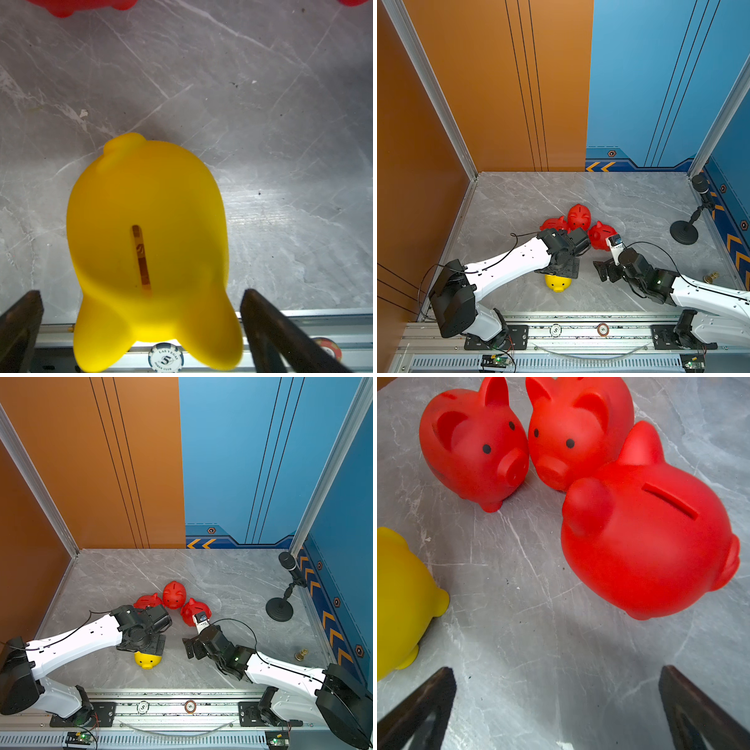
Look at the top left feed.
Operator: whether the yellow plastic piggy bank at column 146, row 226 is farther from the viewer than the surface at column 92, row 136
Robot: No
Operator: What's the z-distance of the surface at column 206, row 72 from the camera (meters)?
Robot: 0.166 m
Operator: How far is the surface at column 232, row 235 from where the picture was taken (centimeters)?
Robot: 20.5 cm
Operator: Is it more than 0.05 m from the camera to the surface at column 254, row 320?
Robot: Yes
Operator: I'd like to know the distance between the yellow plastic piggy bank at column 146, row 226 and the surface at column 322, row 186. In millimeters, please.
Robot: 169 mm
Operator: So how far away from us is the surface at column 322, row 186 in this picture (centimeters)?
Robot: 20.2 cm
